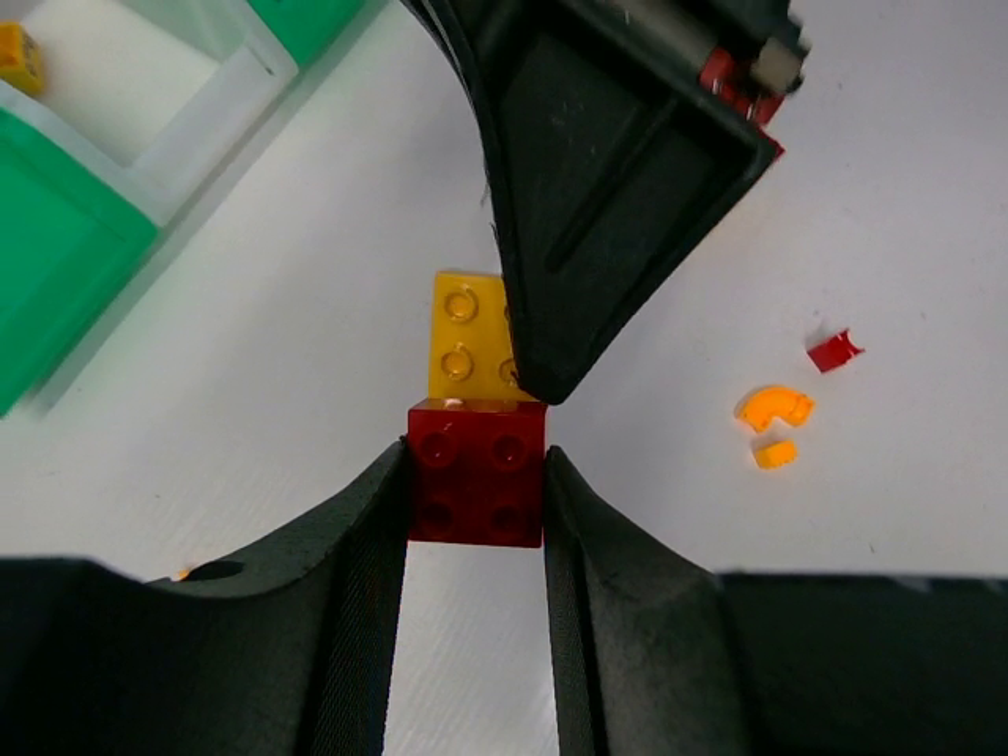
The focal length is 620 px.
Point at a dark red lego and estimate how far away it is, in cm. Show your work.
Pixel: (835, 353)
Endpoints: (815, 363), (849, 344)
Apparent size = √((849 - 815)² + (363 - 344)²) = 39 px
Actual size ≈ 2.1 cm
Depth = focal length · actual size / apparent size = 620 · 2.1 / 39 = 33.4 cm
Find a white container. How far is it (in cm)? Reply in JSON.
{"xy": [159, 85], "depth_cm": 36.5}
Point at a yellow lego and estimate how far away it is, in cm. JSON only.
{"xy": [470, 337], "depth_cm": 15.5}
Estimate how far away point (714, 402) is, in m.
0.349
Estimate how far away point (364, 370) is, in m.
0.338
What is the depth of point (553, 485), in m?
0.118
